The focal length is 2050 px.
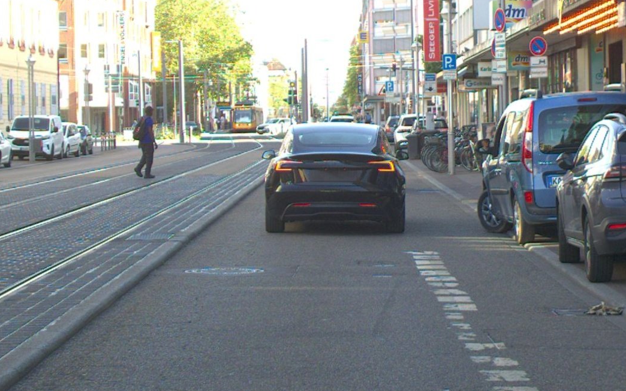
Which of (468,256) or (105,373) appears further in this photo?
(468,256)

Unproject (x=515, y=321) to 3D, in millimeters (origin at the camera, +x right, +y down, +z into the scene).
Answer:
(1556, 963, 15743)

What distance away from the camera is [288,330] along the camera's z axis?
1508 cm

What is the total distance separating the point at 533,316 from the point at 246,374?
4.39 metres

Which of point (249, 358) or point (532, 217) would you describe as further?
point (532, 217)

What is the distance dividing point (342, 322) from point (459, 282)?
13.5 feet

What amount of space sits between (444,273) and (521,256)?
2.82 meters

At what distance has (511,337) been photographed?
14.7 m

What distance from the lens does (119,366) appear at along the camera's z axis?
41.5 ft

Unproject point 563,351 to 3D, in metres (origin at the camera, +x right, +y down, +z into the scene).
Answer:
(1.67, 1.03, 13.70)

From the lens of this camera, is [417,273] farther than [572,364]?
Yes

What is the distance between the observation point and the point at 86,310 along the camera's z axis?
15777 millimetres

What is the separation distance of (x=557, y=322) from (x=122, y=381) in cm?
474

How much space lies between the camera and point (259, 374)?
1235 cm

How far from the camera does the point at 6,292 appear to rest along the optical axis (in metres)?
17.7

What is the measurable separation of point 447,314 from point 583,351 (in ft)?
8.92

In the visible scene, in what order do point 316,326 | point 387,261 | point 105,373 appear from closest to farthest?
point 105,373 → point 316,326 → point 387,261

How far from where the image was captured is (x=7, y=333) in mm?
14169

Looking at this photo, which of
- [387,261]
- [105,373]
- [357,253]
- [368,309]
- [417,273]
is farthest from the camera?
[357,253]

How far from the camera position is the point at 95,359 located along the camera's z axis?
1328cm

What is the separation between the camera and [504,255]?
2358 cm

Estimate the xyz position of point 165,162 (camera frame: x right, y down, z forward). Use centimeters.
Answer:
(-370, -82, 5186)

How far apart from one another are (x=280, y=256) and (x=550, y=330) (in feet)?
27.0
